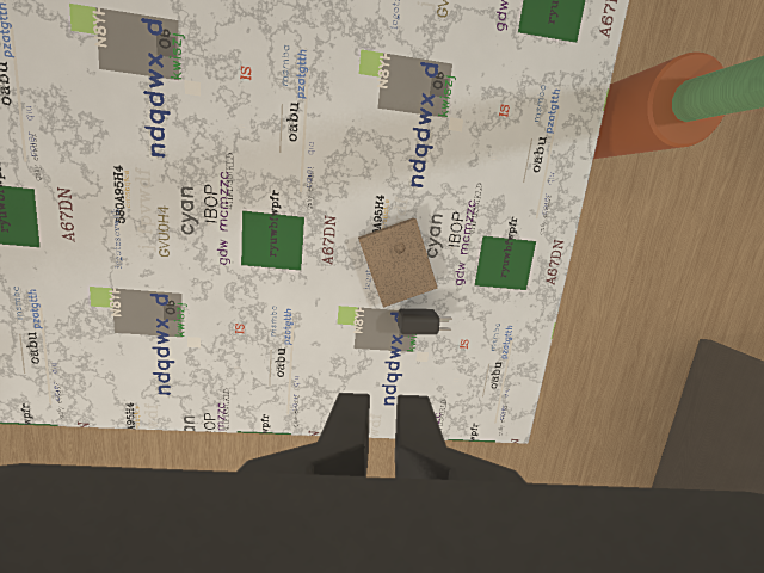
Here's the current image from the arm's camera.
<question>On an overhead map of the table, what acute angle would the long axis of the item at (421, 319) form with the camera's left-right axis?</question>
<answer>3 degrees</answer>
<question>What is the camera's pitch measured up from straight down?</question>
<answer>15 degrees</answer>
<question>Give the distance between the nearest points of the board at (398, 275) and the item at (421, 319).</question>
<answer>0.4 in</answer>
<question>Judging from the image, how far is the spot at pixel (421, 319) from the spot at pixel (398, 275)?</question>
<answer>2.1 in</answer>
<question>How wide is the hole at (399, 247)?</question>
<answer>0.5 in</answer>
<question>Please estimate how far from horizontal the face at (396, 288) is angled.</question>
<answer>0 degrees</answer>
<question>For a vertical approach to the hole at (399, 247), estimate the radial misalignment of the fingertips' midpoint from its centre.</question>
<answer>1.8 in</answer>
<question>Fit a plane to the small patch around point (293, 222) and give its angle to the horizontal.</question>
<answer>0 degrees</answer>
